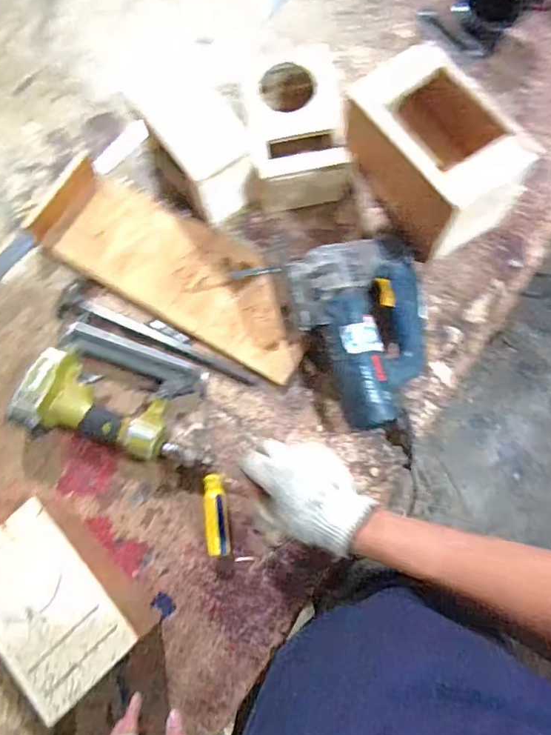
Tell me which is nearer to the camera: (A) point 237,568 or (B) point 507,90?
(A) point 237,568

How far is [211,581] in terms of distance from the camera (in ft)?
2.00

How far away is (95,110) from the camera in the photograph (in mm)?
752

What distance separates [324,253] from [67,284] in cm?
35.4

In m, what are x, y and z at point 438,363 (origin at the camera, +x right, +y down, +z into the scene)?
(0.216, -0.006, 0.664)

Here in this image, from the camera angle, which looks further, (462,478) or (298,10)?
(462,478)

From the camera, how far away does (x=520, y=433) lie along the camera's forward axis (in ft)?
4.35

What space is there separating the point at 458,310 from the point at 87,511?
0.55 metres

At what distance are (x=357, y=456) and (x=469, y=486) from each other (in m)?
0.81

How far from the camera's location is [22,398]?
0.61 meters

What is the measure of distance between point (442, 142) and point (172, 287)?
38.9cm

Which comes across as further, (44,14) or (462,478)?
(462,478)

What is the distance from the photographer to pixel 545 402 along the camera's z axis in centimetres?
135.0

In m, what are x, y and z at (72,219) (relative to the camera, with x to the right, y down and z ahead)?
(-0.283, -0.206, 0.692)

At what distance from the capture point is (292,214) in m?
0.72

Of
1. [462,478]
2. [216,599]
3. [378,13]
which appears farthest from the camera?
[462,478]

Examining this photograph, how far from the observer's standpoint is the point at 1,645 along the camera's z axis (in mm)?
528

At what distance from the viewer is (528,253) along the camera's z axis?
2.267ft

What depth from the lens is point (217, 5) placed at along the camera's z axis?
794 mm

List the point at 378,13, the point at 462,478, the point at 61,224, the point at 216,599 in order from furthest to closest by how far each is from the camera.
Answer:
1. the point at 462,478
2. the point at 378,13
3. the point at 61,224
4. the point at 216,599

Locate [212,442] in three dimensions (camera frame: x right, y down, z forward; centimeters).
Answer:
(-8.2, 9.8, 65.4)

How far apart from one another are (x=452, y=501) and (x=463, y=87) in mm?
1025

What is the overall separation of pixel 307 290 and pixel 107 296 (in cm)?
28.0
